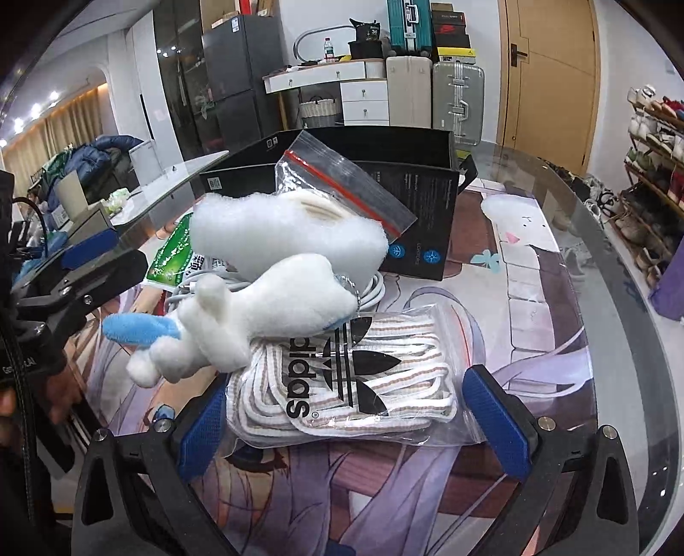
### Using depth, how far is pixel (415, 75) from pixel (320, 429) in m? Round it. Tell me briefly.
The vector from pixel (415, 75) to pixel (320, 429) has a length of 2.15 m.

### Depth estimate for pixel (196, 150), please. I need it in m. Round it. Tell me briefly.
Pixel (196, 150) lies at roughly 2.41 m from the camera.

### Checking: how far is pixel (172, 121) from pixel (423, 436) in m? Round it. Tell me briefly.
A string stretched from pixel (172, 121) to pixel (423, 436) would measure 3.75 m.

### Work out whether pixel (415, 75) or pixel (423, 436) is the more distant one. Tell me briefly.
Between pixel (423, 436) and pixel (415, 75), the one that lies farther from the camera is pixel (415, 75).

